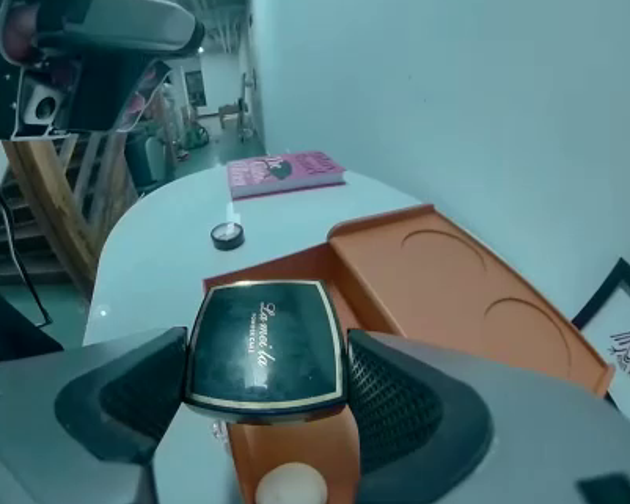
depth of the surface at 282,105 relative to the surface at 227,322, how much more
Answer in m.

about 1.393 meters

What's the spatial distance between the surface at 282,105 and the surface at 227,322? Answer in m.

about 1.760 meters

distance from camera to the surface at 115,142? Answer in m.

about 1.246 meters

